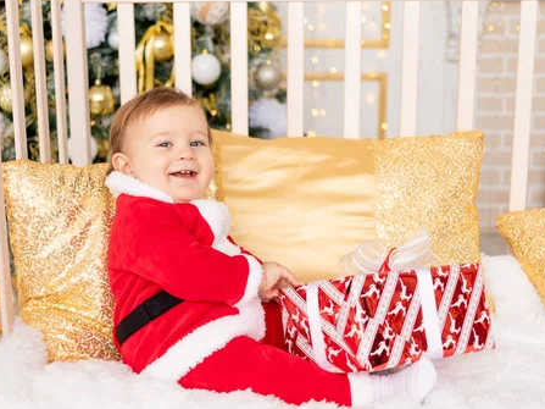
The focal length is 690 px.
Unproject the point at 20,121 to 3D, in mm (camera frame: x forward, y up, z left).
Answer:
(1094, 133, 406)

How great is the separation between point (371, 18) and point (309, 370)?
6.66 ft

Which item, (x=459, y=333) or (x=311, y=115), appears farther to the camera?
(x=311, y=115)

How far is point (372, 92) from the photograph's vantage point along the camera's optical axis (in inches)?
107

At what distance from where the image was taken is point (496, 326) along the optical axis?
1131 millimetres

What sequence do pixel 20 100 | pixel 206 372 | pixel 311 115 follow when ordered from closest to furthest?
1. pixel 206 372
2. pixel 20 100
3. pixel 311 115

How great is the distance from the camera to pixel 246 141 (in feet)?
3.99

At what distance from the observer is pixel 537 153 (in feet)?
9.04

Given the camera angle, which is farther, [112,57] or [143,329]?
[112,57]

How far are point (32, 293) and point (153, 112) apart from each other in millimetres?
327

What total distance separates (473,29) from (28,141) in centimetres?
136

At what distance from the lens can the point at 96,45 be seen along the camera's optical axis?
6.24 ft

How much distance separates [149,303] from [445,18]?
2.10 m

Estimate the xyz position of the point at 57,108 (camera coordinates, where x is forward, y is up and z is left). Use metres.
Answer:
(1.29, 0.18, 0.41)

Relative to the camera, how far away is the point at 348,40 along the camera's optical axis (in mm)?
1335

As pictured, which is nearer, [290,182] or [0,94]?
[290,182]

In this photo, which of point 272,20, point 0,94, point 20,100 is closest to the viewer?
point 20,100

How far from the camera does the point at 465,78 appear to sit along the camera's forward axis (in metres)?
1.34

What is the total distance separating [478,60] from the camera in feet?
8.82

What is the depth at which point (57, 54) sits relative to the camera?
126 centimetres

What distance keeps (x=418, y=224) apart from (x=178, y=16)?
598mm

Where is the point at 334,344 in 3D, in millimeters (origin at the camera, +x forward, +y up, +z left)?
(936, -188, -83)

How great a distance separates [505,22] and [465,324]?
2.01 meters
